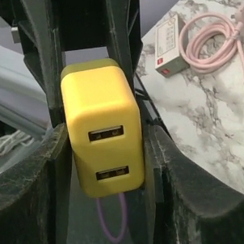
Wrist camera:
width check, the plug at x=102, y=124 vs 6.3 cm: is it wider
no
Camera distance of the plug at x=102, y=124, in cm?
12.0 cm
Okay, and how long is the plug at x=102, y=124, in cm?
5.3 cm
